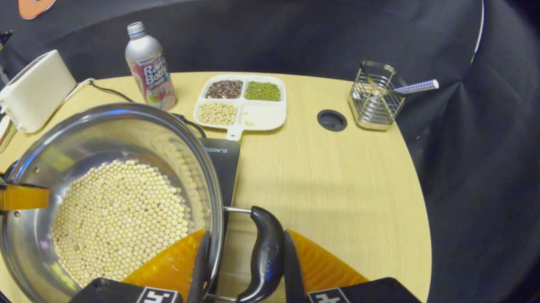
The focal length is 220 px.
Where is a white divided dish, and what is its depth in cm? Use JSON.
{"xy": [259, 116], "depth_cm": 35.5}
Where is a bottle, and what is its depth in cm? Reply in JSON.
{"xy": [148, 65], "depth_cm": 31.1}
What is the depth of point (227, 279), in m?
0.202
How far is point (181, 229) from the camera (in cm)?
19.2
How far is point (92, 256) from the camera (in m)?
0.173
